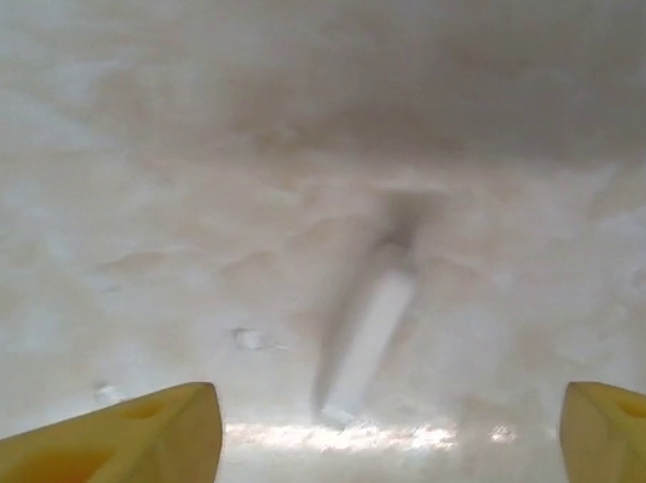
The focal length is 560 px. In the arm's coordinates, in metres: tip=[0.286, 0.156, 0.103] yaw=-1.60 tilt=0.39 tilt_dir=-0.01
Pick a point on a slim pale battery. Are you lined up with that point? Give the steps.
Slim pale battery: pixel (382, 295)
Spot straight below the gripper: (391, 285)
Gap right in the picture ~ -0.003 m
Gap up in the picture ~ -0.003 m
Picture right, in the arm's axes = (cos(yaw), sin(yaw)) = (cos(-1.60), sin(-1.60)) = (-0.029, -1.000)
Picture up, in the arm's axes = (-sin(yaw), cos(yaw)) = (1.000, -0.029)
Move = gap right * picture right + gap up * picture up = -0.003 * (-0.029, -1.000) + (-0.003) * (1.000, -0.029) = (-0.003, 0.003) m
Goal = tip + move = (0.286, 0.156) + (-0.003, 0.003) = (0.283, 0.159) m
Length of the move = sqrt((-0.003)**2 + 0.003**2) = 0.004 m
Lined up (within 0.02 m)? 0.004 < 0.02, so yes
